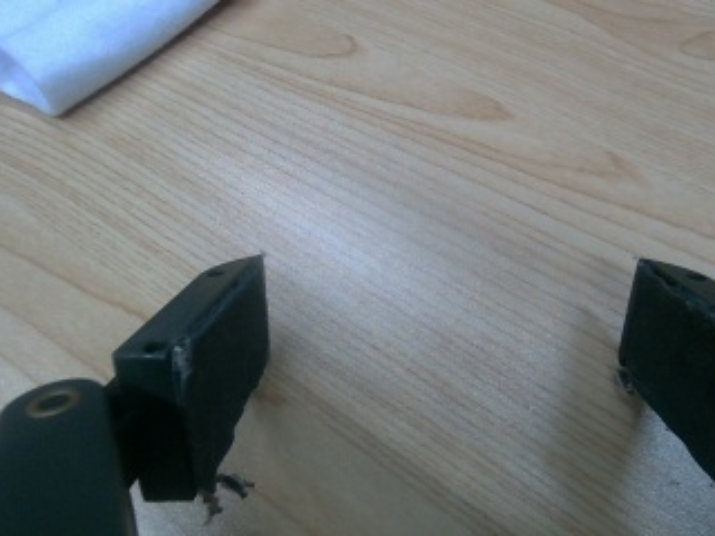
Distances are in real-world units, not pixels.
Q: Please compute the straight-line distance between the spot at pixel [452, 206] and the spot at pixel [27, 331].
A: 10.2 centimetres.
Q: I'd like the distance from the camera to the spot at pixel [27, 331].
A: 11.3 centimetres.
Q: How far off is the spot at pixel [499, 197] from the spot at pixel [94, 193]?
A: 10.4 centimetres.
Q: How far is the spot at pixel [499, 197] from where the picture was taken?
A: 12.1 centimetres.
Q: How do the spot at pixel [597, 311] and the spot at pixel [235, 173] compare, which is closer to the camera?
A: The spot at pixel [597, 311].
